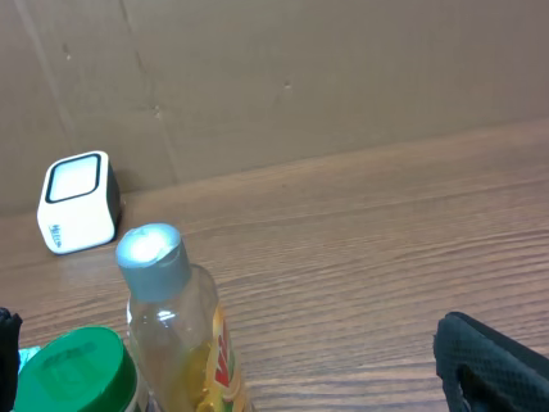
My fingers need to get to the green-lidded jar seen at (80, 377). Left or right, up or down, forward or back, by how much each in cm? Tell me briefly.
Should be 8.9 cm left, 12.7 cm down and 9.3 cm forward.
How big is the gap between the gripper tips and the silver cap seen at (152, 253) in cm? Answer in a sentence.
I'd put it at 9.7 cm.
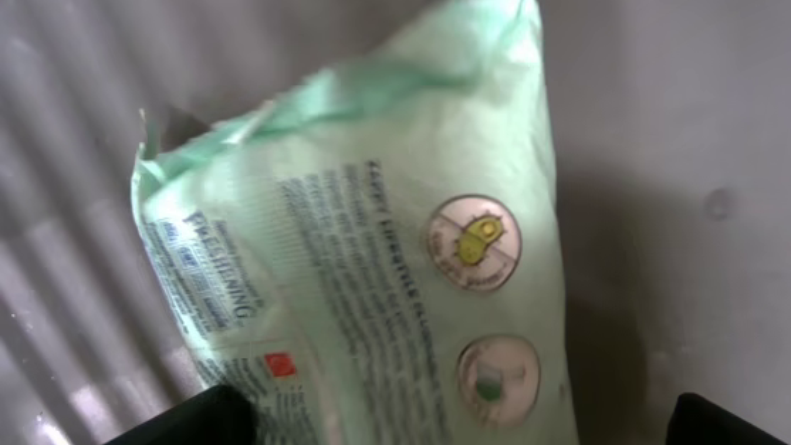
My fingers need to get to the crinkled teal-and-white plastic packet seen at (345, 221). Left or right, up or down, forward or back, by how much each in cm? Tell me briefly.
Should be 1.6 cm left, 4.5 cm up and 0.4 cm back.
